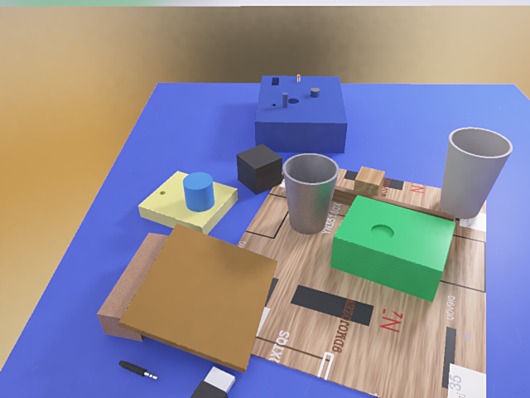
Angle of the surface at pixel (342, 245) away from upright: 1 degree
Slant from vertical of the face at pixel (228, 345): 73 degrees
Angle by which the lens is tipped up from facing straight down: 52 degrees
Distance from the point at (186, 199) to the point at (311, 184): 0.166 metres
